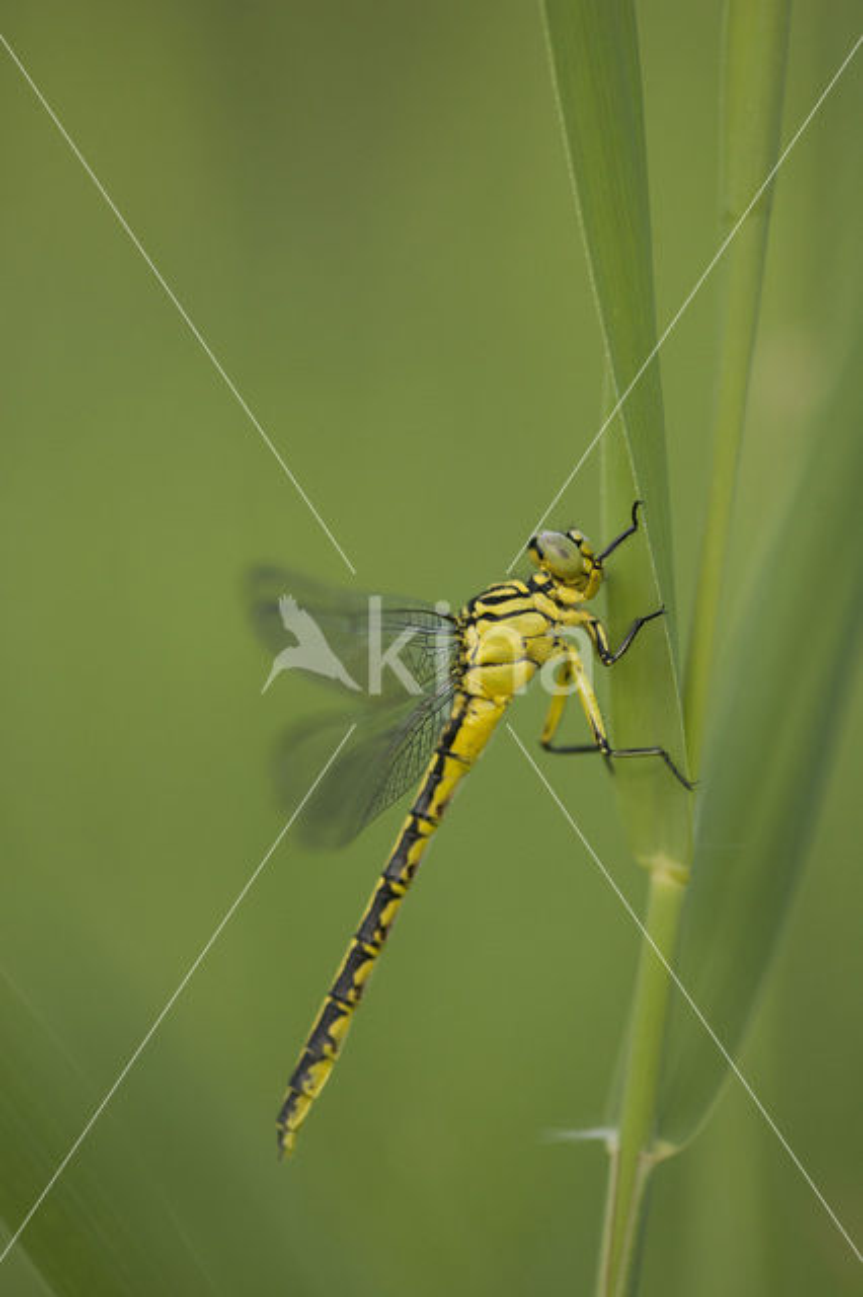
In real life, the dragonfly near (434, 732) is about 59 mm long.
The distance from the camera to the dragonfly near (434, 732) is 121 mm.
